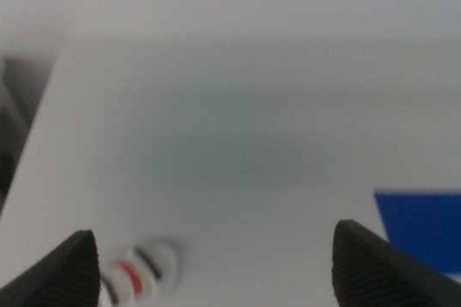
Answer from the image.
Q1. Is the shoe near (137, 273) less than 0.1 m from the gripper's fingertips? Write 1 for yes and 0 for no.
A1. 0

